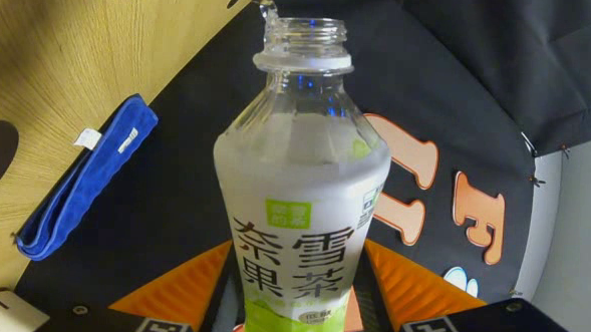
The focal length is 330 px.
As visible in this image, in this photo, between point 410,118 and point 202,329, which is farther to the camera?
point 410,118

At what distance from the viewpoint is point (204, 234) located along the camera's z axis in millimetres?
521

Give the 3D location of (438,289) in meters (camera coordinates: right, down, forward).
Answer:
(0.051, 0.054, 0.102)

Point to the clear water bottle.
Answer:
[299,183]

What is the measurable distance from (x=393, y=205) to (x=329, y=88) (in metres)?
0.645

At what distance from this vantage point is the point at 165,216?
50.4 cm

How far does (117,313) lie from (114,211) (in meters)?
0.464

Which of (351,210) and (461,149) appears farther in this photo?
(461,149)

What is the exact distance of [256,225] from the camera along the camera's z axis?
0.102 metres

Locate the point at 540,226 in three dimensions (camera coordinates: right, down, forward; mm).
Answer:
(1063, 376, 1106)

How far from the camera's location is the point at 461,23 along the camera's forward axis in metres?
0.752

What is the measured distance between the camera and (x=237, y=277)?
0.132 m

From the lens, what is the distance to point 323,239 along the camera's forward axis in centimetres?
10.1

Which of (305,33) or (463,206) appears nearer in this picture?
(305,33)

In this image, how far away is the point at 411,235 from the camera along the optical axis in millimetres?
701

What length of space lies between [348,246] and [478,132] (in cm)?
98.8

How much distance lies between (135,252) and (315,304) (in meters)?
0.449

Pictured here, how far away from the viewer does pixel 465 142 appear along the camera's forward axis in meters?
0.865
